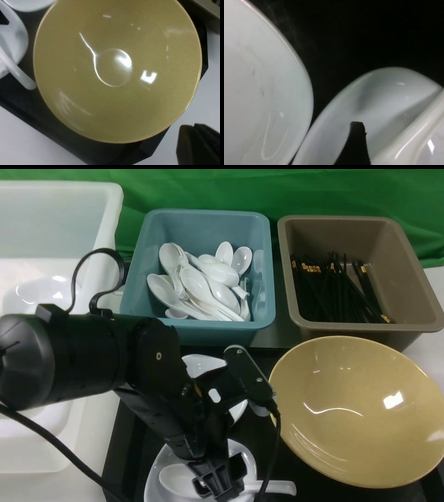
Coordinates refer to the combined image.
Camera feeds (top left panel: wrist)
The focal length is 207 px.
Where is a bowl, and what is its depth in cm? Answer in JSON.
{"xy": [115, 68], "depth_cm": 35.2}
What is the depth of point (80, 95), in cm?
31.0
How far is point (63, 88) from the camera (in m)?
0.294
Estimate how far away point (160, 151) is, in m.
0.354
